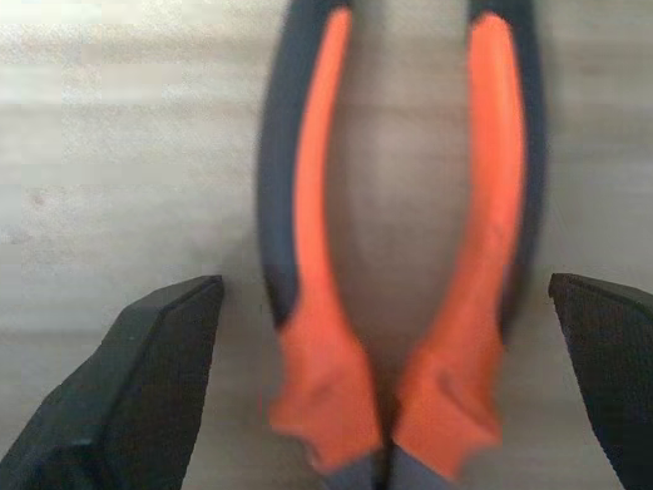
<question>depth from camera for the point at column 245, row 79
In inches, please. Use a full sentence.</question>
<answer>Relative to the camera, the point at column 245, row 79 sits at a depth of 3.8 inches.</answer>
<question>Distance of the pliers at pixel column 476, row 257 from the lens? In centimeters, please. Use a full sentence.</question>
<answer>The depth of the pliers at pixel column 476, row 257 is 8.9 centimeters.</answer>
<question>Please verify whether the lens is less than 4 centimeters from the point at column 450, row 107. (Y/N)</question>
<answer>N</answer>
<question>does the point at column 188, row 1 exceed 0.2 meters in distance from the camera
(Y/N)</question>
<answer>N</answer>
